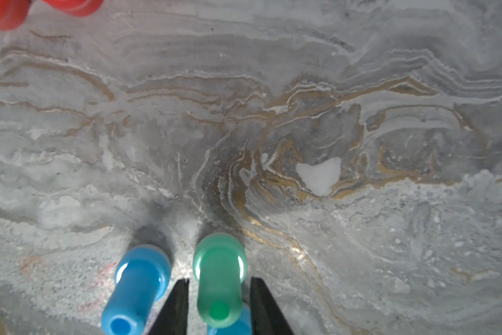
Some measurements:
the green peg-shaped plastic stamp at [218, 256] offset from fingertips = Left 0.2 cm, then up 0.4 cm, then forward 1.4 cm.
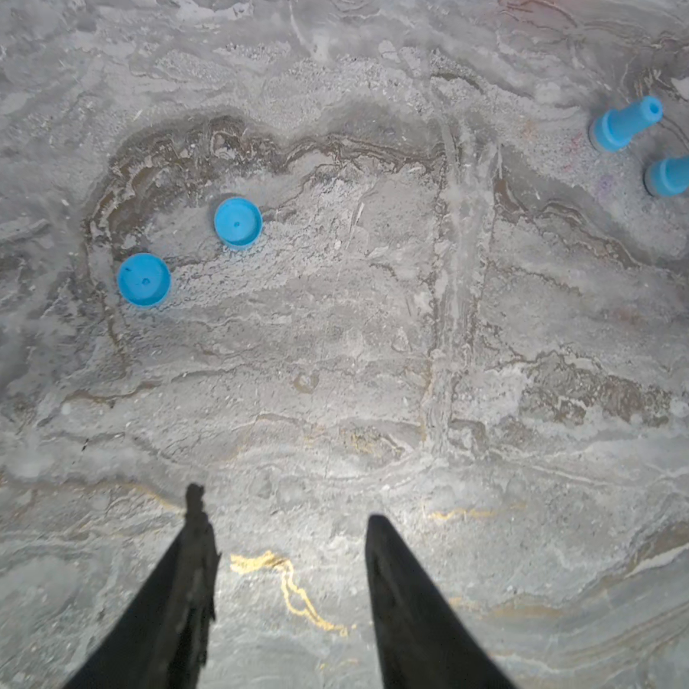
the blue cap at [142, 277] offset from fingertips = Left 7.7 cm, then up 1.1 cm, then forward 13.1 cm.
